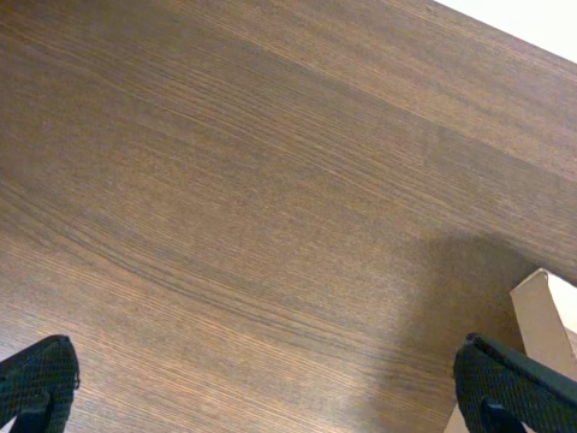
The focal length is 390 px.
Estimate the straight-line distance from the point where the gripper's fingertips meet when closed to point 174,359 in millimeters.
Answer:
288

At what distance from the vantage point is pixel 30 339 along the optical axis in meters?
0.33

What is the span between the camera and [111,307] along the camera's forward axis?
0.35 metres

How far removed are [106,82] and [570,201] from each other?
0.52m

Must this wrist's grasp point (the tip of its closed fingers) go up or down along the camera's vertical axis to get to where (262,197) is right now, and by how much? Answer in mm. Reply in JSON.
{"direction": "up", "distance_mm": 53}

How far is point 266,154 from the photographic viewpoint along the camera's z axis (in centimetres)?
39.8

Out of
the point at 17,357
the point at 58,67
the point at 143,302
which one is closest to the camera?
the point at 17,357

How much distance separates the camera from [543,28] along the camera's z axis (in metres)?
0.45

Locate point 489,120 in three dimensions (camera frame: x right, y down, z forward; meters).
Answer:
(0.226, -0.108, 0.446)

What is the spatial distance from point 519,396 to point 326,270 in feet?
1.02

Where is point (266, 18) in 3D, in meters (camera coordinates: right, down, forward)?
(-0.025, -0.218, 0.427)

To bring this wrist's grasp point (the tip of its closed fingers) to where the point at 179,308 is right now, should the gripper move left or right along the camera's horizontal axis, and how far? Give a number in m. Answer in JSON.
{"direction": "left", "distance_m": 0.096}

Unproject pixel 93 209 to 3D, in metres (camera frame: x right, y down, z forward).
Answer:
(-0.185, -0.006, 0.361)

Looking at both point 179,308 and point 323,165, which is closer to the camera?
point 179,308

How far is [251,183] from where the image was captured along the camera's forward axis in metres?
0.39

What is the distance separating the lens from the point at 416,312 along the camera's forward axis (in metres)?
0.39

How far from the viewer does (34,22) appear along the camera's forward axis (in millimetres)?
387

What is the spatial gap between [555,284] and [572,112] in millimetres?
219

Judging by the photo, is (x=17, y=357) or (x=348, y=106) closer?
(x=17, y=357)

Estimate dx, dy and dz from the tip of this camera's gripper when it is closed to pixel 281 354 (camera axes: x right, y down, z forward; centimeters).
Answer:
(-0.2, 9.5, 26.9)

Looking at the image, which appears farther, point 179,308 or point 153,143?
point 153,143

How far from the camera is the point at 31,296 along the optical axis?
1.112 feet

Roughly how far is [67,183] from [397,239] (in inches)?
12.92

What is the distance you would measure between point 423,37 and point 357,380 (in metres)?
0.38

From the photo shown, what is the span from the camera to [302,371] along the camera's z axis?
364mm

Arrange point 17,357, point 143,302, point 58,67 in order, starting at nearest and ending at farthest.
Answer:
point 17,357 → point 143,302 → point 58,67

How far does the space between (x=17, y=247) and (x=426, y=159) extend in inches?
16.27
